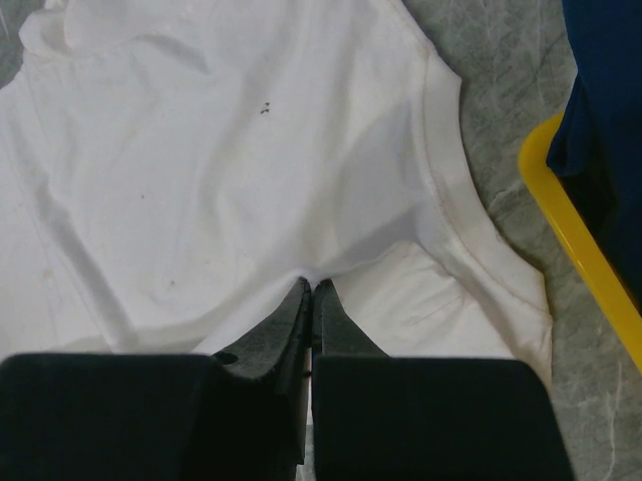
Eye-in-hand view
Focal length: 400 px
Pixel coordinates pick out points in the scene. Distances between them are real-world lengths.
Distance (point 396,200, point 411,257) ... 39 millimetres
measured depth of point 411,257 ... 266 millimetres
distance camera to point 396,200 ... 263 millimetres
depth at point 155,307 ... 350 millimetres
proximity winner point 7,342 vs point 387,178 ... point 387,178
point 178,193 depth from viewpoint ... 318 millimetres
